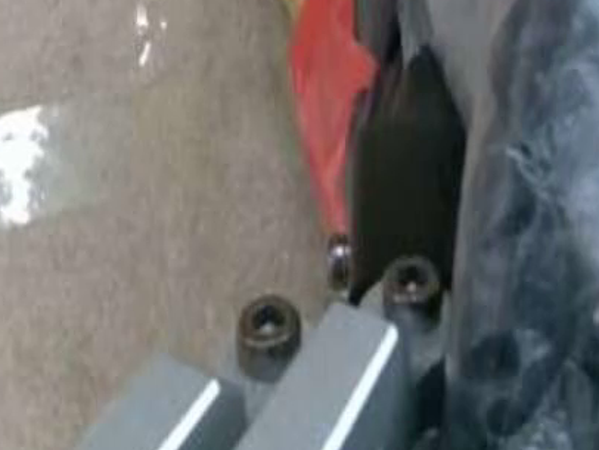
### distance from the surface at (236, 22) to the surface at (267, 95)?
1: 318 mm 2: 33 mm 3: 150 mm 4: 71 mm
2

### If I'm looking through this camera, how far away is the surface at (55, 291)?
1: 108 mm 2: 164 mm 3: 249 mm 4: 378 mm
4

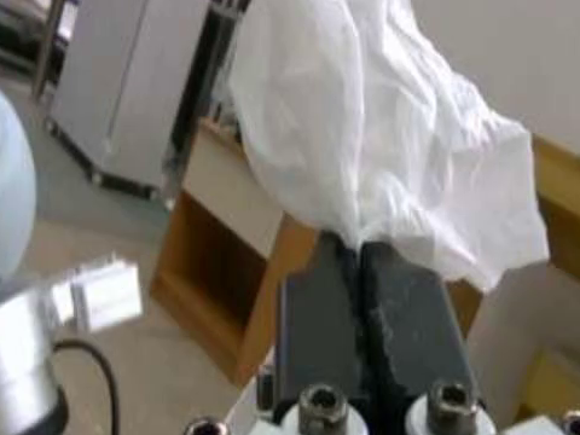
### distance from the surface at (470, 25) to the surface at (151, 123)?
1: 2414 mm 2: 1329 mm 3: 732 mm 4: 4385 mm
2

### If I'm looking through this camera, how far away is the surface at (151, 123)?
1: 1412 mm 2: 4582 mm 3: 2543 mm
3

